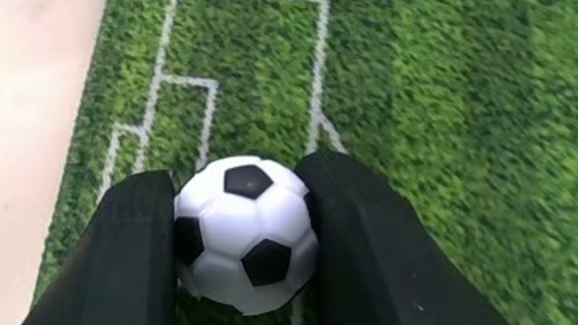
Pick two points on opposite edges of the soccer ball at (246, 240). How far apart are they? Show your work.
Real size ≈ 2.2 cm
Edge pixels: (242, 155), (251, 314)
Size in pixels = √((251 - 242)² + (314 - 155)²) = 159 px
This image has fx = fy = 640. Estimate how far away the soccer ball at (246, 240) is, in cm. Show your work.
Depth = focal length × real size / size in pixels = 640 × 2.2 / 159 = 8.9 cm
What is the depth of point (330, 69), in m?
0.114
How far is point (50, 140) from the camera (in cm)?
11.6
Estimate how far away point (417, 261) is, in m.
0.068
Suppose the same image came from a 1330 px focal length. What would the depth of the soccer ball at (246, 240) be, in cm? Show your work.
Depth = focal length × real size / size in pixels = 1330 × 2.2 / 159 = 18.4 cm
